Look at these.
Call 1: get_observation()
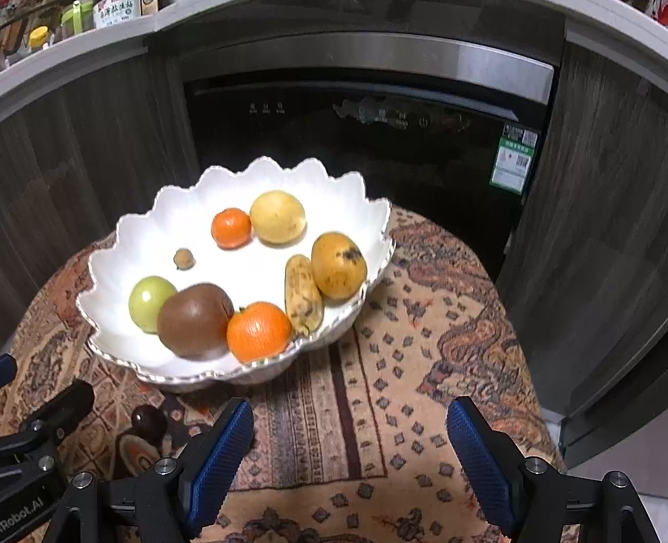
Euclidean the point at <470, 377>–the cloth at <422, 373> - 3.8 centimeters.
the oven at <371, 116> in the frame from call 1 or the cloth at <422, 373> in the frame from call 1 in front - The cloth.
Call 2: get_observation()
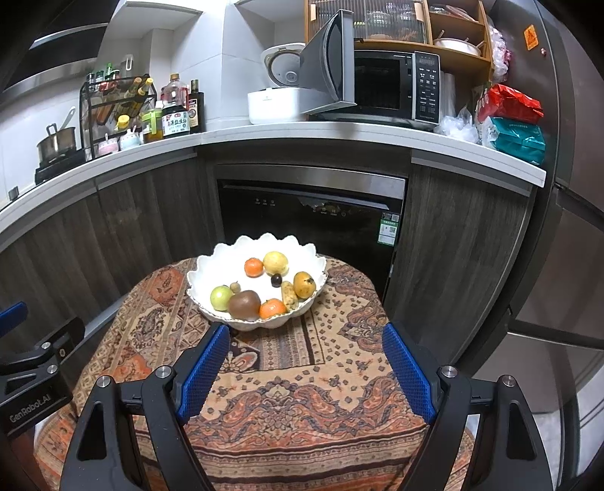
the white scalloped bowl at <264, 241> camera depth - 57.4 centimeters.
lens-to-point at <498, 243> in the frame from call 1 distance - 41.7 centimeters.
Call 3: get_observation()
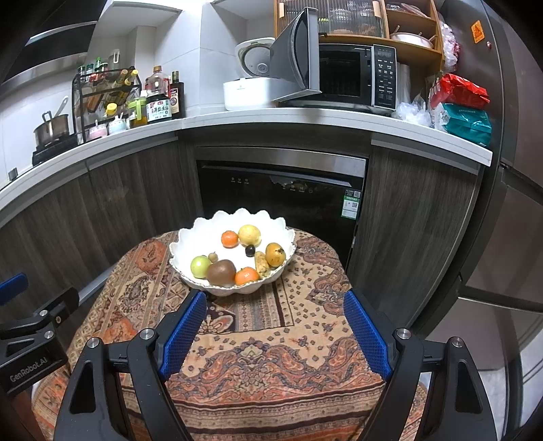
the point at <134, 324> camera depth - 32.3 centimeters.
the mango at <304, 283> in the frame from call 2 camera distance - 41.8 centimeters.
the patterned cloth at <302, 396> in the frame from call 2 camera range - 29.8 centimeters.
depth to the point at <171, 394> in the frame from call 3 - 21.6 centimeters.
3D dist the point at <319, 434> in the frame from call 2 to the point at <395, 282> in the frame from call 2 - 48.1 centimeters.
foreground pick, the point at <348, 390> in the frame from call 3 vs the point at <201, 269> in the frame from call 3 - The point at <348, 390> in the frame from call 3.
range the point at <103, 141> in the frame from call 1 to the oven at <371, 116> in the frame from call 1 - 46.0 centimeters.
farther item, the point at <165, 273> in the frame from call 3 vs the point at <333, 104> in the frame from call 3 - The point at <333, 104> in the frame from call 3.
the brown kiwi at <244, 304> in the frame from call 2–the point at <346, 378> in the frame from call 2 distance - 21.4 centimeters.
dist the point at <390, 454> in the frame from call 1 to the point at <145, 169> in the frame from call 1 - 64.1 centimeters.
